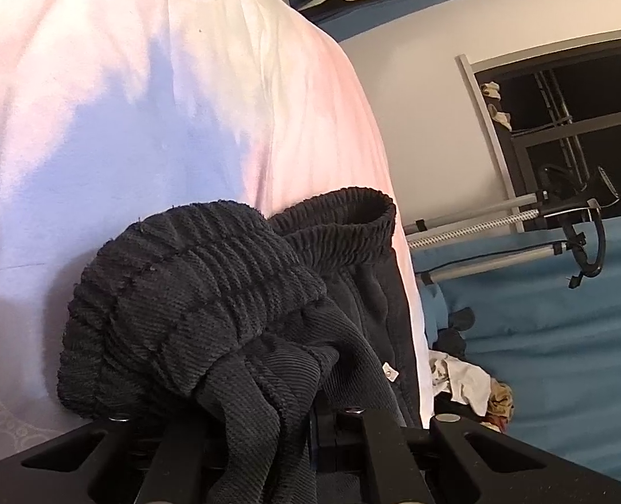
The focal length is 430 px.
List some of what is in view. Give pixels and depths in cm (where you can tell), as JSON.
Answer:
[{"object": "pastel bedsheet", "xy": [4, 103], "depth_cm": 13.8}, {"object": "bunched black garment", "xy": [204, 304]}]

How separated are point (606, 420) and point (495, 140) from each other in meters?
1.14

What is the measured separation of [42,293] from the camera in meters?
0.14

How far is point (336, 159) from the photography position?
0.43 meters

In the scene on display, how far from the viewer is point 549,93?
1.48 m

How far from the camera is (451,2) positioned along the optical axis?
1458 millimetres

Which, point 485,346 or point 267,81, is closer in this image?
point 267,81

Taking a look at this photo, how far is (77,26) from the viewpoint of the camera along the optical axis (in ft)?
0.58

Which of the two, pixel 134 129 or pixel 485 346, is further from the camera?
pixel 485 346

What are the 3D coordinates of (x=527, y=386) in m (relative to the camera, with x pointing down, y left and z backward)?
(0.481, -0.817, -1.408)

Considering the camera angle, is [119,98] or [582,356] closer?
[119,98]

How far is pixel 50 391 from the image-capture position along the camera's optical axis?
13.6 centimetres

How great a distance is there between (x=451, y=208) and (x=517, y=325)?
492mm

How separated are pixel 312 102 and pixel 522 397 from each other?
1.46m

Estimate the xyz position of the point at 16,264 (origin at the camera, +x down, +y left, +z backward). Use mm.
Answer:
(3, 111, -137)

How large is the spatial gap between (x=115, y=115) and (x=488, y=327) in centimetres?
152.3

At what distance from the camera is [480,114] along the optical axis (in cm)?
147.5

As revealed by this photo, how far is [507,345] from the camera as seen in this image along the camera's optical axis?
1428mm
